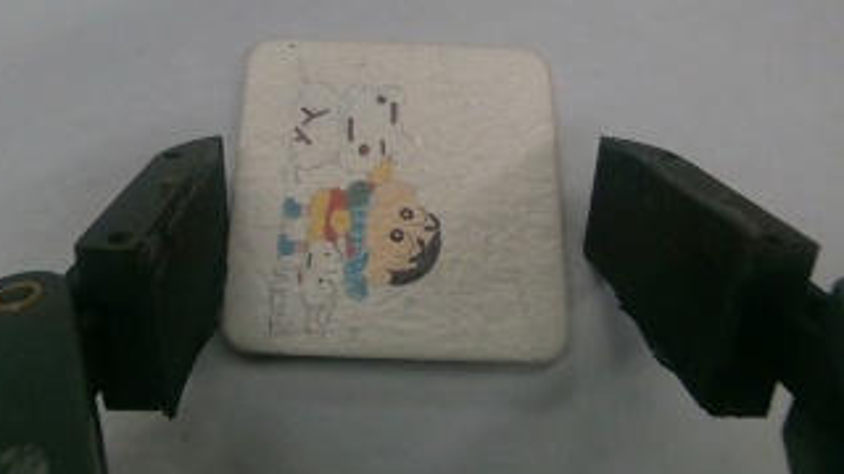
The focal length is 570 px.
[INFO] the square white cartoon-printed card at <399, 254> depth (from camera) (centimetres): 8.7
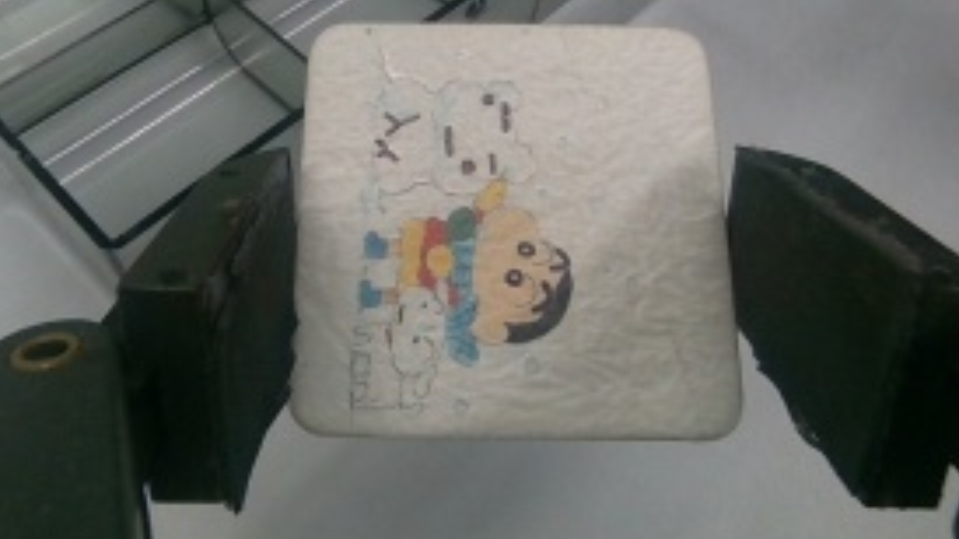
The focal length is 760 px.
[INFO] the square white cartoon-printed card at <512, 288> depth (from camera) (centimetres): 8.8
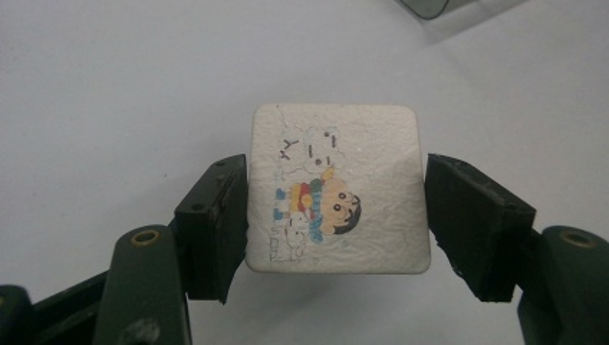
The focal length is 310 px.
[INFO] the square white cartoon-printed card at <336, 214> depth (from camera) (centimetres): 8.7
